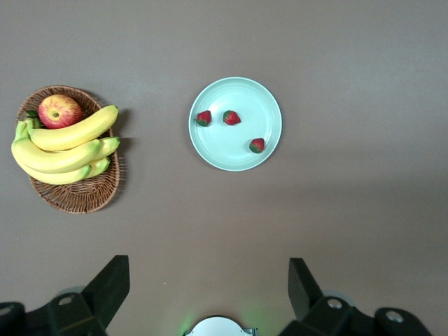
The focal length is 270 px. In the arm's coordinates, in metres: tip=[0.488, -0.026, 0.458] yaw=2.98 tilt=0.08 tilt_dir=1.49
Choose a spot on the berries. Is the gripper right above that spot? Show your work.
Berries: pixel (204, 117)
Going straight down, the gripper lands at: (220, 166)
Offset right in the image ≈ -0.032 m
Offset up in the image ≈ 0.105 m
Image right, in the arm's axes = (cos(yaw), sin(yaw)) = (cos(2.98), sin(2.98)) = (-0.987, 0.161)
Image up, in the arm's axes = (-sin(yaw), cos(yaw)) = (-0.161, -0.987)
Move = offset right * image right + offset up * image up = -0.032 * (-0.987, 0.161) + 0.105 * (-0.161, -0.987) = (0.015, -0.109) m
New position = tip + move = (0.488, -0.026) + (0.015, -0.109) = (0.503, -0.135) m
Length of the move = sqrt(0.015^2 + (-0.109)^2) = 0.110 m
Lined up (within 0.02 m)? 0.110 >= 0.02, so no
